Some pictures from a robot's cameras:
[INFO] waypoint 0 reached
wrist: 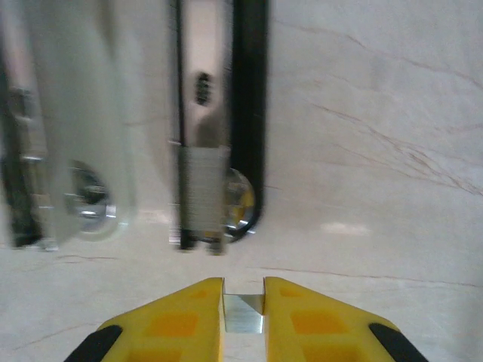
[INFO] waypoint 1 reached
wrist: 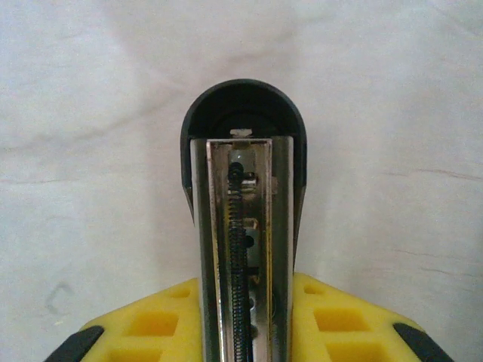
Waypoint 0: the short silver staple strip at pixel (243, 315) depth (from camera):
3.8 inches
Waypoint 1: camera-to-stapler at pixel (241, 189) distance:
2.5 inches
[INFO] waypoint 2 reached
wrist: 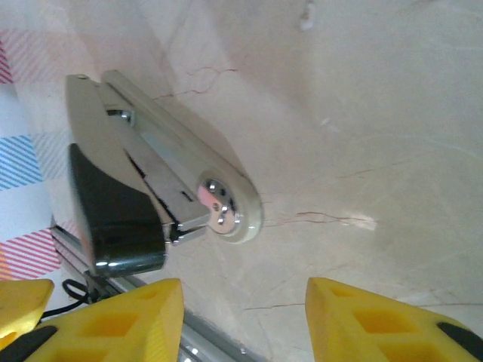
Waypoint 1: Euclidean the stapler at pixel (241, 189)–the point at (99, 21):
3.6 inches
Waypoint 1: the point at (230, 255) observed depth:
2.6 inches
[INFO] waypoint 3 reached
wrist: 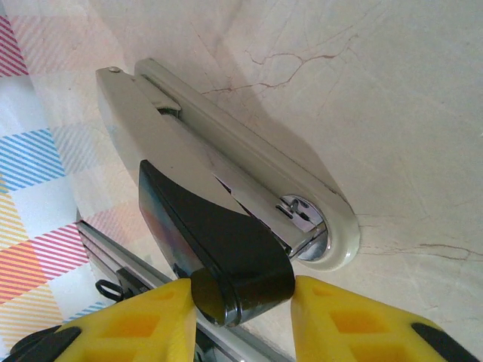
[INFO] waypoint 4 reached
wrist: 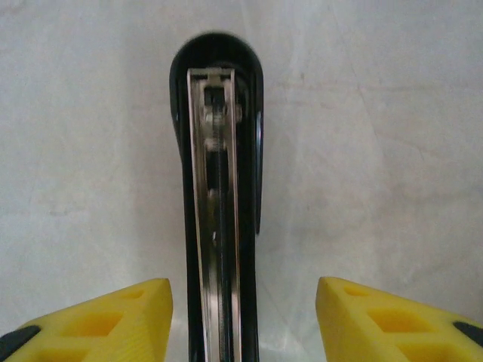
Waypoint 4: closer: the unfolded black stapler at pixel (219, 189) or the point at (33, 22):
The unfolded black stapler at pixel (219, 189)
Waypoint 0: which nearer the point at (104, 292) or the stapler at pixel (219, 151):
The stapler at pixel (219, 151)
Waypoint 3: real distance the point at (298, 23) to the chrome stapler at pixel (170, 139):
2.5 inches
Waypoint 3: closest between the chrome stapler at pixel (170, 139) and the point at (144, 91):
The chrome stapler at pixel (170, 139)
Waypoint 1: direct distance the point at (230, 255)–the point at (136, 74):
3.1 inches
